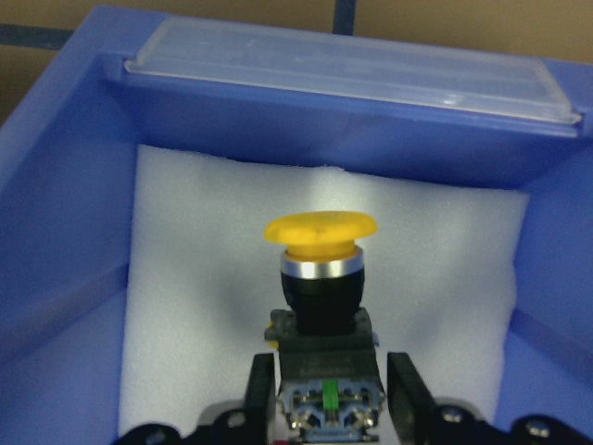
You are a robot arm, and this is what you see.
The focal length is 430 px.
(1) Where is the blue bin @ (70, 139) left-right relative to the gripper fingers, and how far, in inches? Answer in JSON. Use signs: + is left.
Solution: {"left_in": 3.2}
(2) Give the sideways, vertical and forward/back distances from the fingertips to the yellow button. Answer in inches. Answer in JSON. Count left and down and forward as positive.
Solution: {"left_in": 0.3, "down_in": -2.2, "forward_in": -0.6}
